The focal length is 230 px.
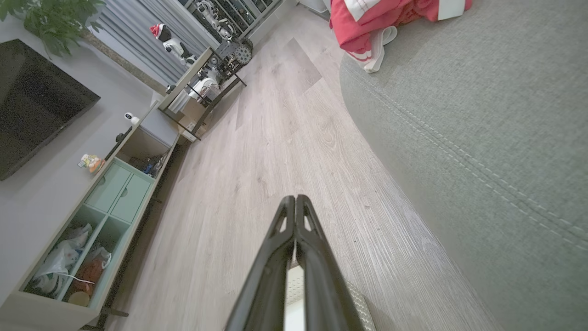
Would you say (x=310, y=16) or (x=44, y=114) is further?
(x=310, y=16)

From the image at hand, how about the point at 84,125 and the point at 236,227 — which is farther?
the point at 84,125

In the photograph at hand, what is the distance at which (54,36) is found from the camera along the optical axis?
2.294m

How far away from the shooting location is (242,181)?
122.5cm

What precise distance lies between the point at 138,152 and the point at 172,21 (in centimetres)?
214.2

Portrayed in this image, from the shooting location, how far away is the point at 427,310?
426 mm

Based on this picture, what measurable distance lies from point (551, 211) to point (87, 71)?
11.392ft

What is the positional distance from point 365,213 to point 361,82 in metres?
0.388

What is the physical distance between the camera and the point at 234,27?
324.6 cm

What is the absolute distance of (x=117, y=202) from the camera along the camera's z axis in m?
1.523

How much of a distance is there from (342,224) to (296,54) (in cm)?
162.6

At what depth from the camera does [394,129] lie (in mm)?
273

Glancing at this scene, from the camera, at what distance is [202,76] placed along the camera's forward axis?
3.338 m

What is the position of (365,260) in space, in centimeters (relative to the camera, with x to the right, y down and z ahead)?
(17.3, 22.8, 55.8)

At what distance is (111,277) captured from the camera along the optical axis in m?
1.283

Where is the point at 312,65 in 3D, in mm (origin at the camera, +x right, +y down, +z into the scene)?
(124, -665, 1511)

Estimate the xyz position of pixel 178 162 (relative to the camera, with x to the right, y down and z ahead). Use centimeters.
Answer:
(-122.8, -4.6, 246.2)

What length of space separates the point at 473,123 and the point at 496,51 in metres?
0.074

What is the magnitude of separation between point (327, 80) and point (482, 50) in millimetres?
1082

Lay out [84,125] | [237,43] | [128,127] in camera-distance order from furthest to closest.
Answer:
[237,43] → [128,127] → [84,125]

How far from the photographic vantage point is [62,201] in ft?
5.158

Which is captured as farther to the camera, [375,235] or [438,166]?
[375,235]

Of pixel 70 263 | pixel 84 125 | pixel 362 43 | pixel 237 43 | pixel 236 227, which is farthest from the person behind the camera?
pixel 237 43
